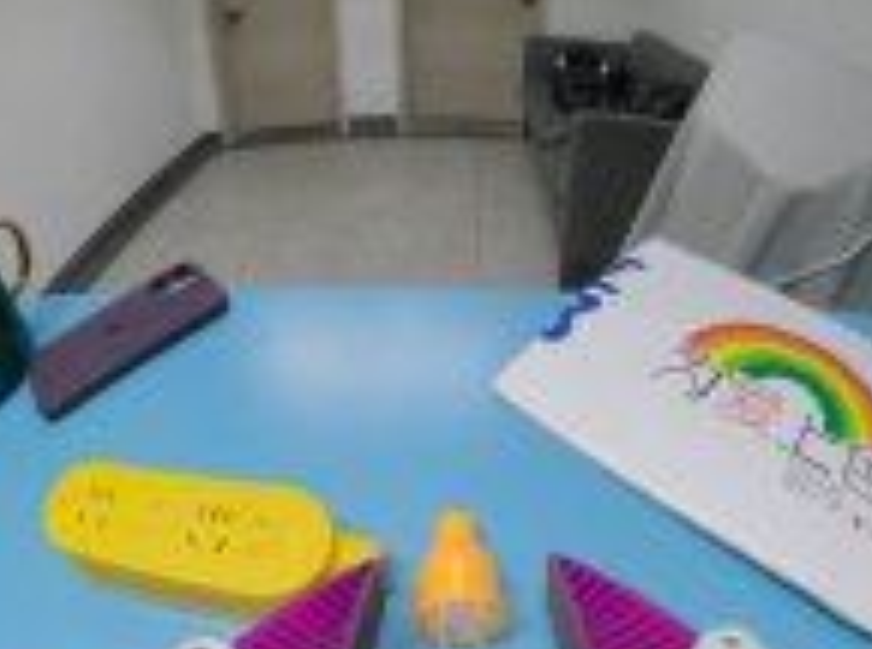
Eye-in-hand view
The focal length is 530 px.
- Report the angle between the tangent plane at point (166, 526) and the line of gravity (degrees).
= 89
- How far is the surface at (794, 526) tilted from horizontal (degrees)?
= 4
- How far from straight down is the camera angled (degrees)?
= 51
